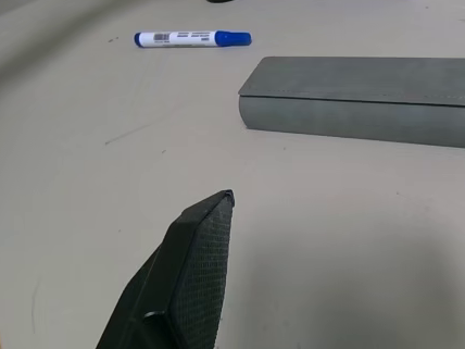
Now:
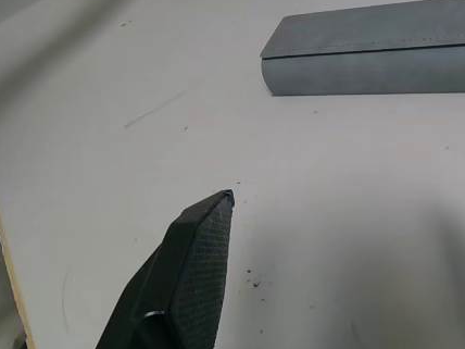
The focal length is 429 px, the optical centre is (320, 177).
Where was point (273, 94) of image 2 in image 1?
[247, 127]
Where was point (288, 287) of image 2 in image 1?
[244, 310]
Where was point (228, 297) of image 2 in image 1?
hidden
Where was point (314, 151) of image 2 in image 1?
[280, 186]
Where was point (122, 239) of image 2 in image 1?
[94, 254]
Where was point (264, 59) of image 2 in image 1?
[242, 96]
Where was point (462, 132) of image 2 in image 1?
[410, 180]
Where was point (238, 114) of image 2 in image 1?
[214, 143]
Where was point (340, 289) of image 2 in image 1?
[290, 315]
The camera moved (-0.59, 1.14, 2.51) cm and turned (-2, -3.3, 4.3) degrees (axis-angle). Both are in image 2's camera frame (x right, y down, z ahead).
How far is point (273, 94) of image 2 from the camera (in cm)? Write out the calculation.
In image 1: (247, 127)
Lens distortion: small
Without the rotation = (247, 127) rotated by (2, 3.3, -4.3) degrees = (268, 117)
Disparity in y = 117 - 94 = 23 px
Pixels from centre = 117 - 177 = -60 px
Depth = (focal length · move down - pixels from centre · move ahead) / disparity = (429 · 1.14 - (-60) · 2.51) / 23 = (489.06 - (-150.6)) / 23 = 639.66 / 23 = 27.8 cm
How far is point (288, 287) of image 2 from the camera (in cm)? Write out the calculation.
In image 1: (244, 310)
Lens distortion: small
Without the rotation = (244, 310) rotated by (2, 3.3, -4.3) degrees = (279, 297)
Disparity in y = 297 - 287 = 10 px
Pixels from centre = 297 - 177 = 120 px
Depth = (focal length · move down - pixels from centre · move ahead) / disparity = (429 · 1.14 - 120 · 2.51) / 10 = (489.06 - 301.2) / 10 = 187.86 / 10 = 18.8 cm
